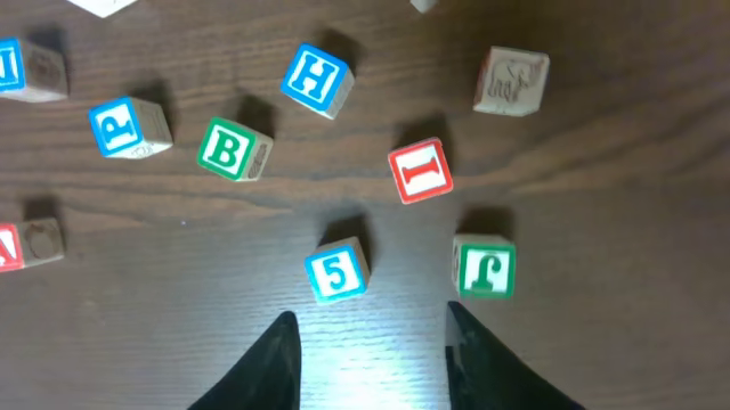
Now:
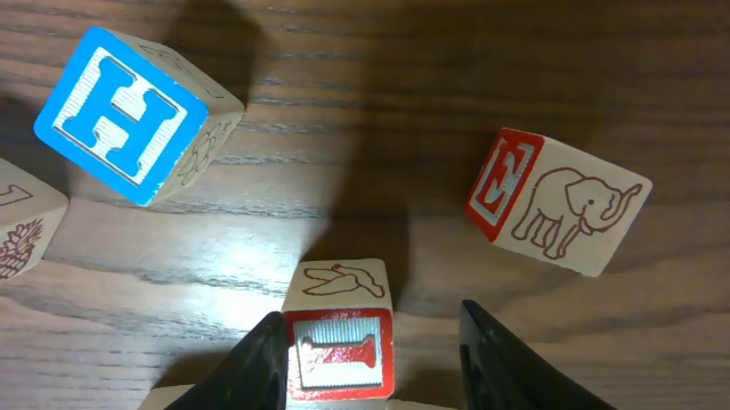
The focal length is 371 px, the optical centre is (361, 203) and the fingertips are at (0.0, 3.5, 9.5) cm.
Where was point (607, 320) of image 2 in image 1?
[576, 160]
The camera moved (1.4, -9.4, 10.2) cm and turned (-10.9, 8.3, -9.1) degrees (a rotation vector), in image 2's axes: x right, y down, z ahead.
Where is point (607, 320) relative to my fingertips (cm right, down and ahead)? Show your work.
Match in image 1: (576, 160)
Lens distortion: small
Corrected for the turn = (576, 160) rotated by (10.9, -8.3, 9.1) degrees = (524, 122)
Shift in y = 122 - 320 = -198 px
Pixels from centre = 122 - 203 = -81 px
Depth = (focal length * move down - pixels from centre * move ahead) / shift = (371 * (-9.4) - (-81) * 10.2) / (-198) = (-3487.4 - (-826.2)) / (-198) = -2661.2 / (-198) = 13.4 cm
Right of the camera = (x - centre x) * depth / focal length = (607 - 361) * 13.4 / 371 = 8.9 cm
Down from the camera = (y - centre y) * depth / focal length = (320 - 203) * 13.4 / 371 = 4.2 cm
Offset = (right, down, depth) - fingertips = (8.9, 4.2, 13.4) - (0.0, 3.5, 9.5) = (8.9, 0.7, 3.9) cm
If I closed now, would that point be between the fingertips? no
